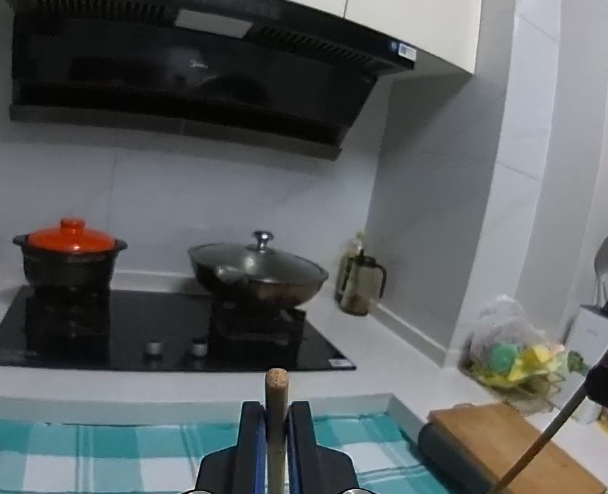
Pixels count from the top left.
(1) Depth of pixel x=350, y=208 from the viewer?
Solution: 136.0 cm
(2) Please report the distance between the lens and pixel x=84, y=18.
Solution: 75.2 cm
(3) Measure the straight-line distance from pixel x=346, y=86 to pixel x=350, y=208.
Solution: 41.9 cm
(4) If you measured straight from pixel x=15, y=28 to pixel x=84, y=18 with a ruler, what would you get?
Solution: 15.7 cm
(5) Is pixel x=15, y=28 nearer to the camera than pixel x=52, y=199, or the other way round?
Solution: Pixel x=15, y=28
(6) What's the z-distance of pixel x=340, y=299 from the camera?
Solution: 135.7 cm
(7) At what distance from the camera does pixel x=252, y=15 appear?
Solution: 77.1 cm
